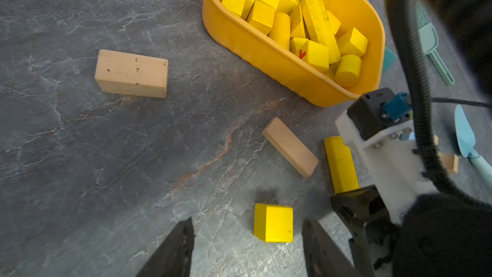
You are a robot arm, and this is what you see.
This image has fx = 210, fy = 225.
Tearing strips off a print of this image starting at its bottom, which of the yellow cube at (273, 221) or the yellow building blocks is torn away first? the yellow cube
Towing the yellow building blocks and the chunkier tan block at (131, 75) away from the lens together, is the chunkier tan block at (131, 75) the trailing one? yes
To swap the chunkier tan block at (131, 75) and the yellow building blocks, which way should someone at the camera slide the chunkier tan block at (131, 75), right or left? right
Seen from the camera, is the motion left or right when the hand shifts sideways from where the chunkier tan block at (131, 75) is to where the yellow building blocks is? right
